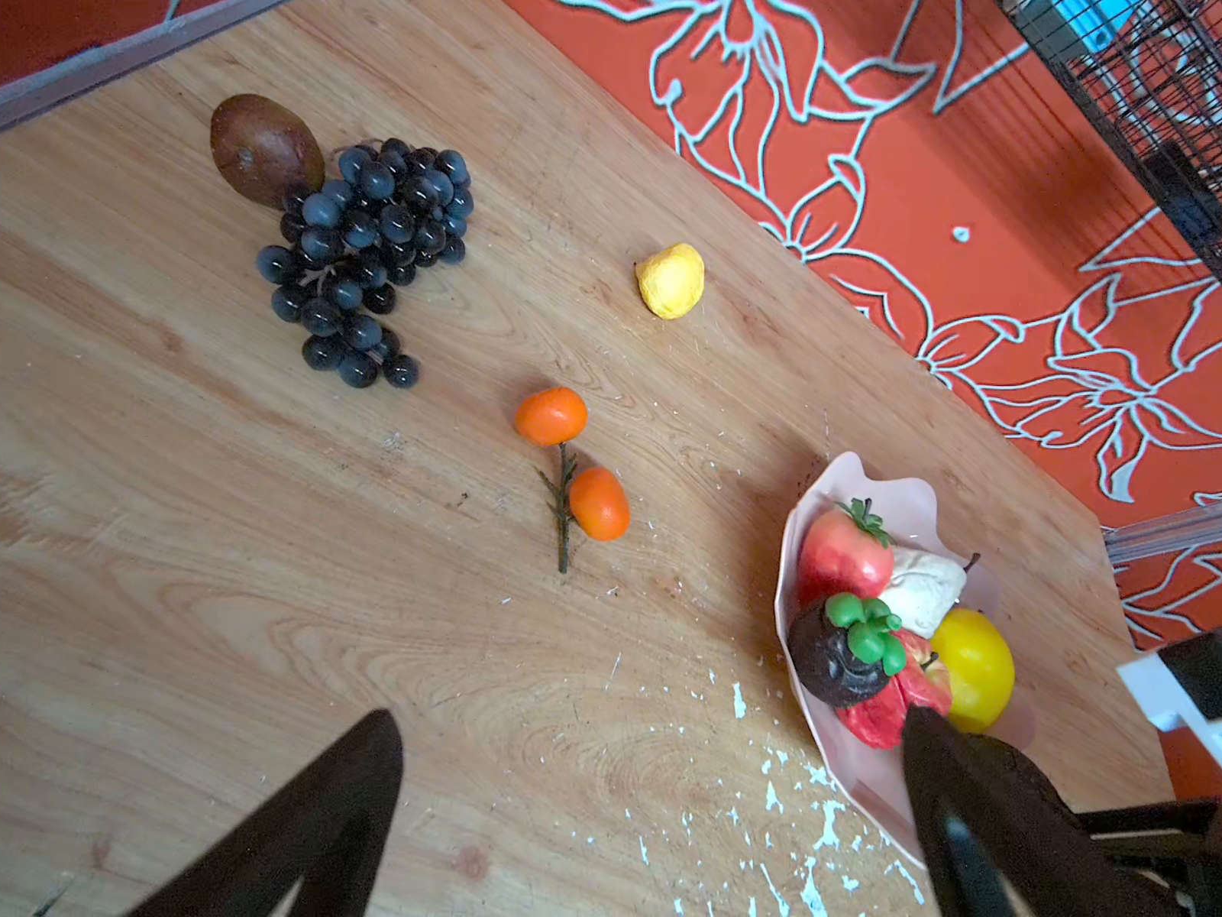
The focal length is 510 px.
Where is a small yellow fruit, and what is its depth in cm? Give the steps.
Pixel: (670, 275)
Edges: (643, 297), (703, 267)
Size in the image = sqrt((703 - 643)^2 + (297 - 267)^2) = 67 px
Real size ≈ 5.3 cm
Distance from the camera = focal length * real size / size in the image = 510 * 5.3 / 67 = 40.3 cm
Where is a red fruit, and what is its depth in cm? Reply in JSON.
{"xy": [848, 562], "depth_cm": 34.1}
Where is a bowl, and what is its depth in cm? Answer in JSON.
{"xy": [904, 501], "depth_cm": 42.8}
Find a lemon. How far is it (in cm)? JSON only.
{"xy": [970, 644], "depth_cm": 37.1}
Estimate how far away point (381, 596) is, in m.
0.256
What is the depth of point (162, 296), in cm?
25.7
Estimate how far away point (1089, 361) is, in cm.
62.0
